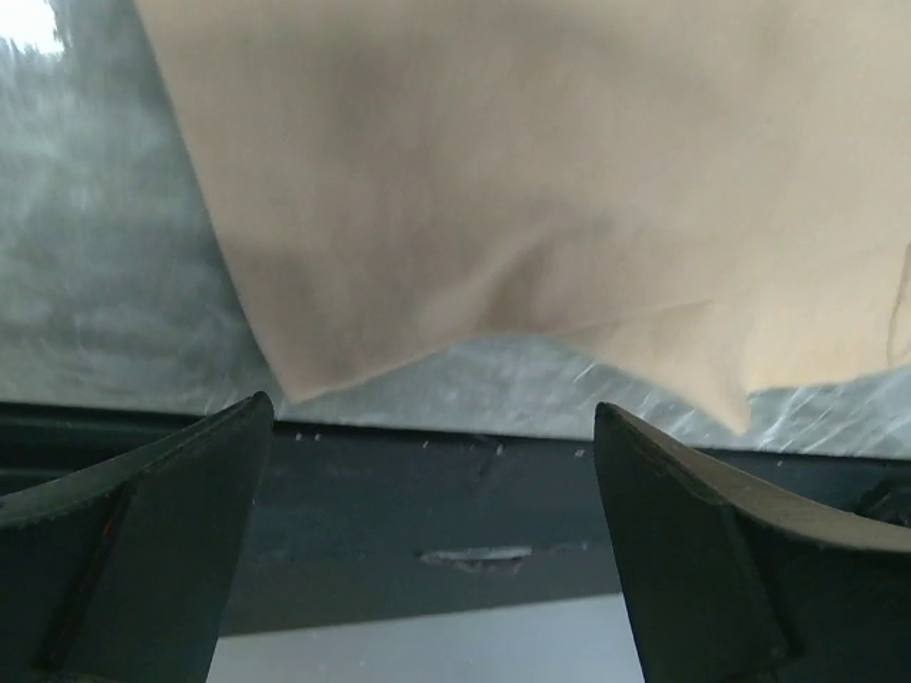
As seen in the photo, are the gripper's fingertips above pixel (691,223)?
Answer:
no
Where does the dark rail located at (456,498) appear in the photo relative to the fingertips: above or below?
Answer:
below
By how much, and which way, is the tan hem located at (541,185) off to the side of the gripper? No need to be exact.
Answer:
3 cm to the right
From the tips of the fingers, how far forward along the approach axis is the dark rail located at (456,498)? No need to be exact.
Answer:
about 2 cm
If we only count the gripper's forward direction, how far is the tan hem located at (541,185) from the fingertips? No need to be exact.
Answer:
about 6 cm
